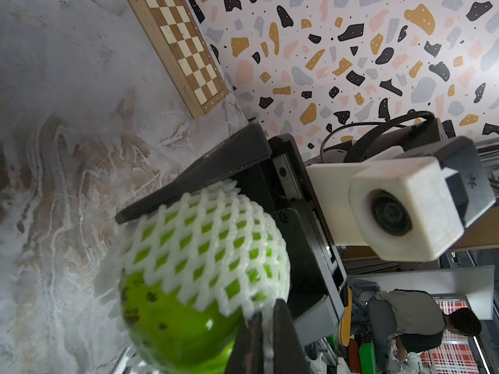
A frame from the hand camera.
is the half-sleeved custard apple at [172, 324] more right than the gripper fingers no
